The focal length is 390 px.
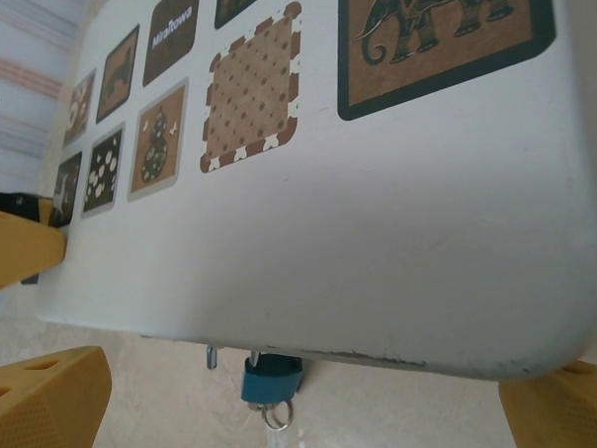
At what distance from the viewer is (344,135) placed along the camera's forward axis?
0.083m

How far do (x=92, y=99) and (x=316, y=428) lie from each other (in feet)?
0.644

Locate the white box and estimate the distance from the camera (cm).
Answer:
(383, 237), 7.3 cm

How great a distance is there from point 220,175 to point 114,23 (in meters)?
0.147

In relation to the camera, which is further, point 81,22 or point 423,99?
point 81,22

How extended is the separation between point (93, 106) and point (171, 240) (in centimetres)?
12.2

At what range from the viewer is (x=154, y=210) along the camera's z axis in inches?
5.15

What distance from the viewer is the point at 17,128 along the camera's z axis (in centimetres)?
64.4

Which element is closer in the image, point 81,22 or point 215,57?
point 215,57

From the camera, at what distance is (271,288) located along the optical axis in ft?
0.294

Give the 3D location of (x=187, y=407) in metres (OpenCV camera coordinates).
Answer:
(-0.068, 0.112, 0.235)

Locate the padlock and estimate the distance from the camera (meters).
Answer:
(271, 378), 0.166 meters

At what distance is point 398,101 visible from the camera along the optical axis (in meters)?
0.076

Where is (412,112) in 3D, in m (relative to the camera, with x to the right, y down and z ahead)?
(0.022, -0.021, 0.073)

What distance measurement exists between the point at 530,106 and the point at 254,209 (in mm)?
62

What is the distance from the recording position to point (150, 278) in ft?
0.410

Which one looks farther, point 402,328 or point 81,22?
point 81,22

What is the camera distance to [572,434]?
7.1cm

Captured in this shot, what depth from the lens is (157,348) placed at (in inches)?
10.68
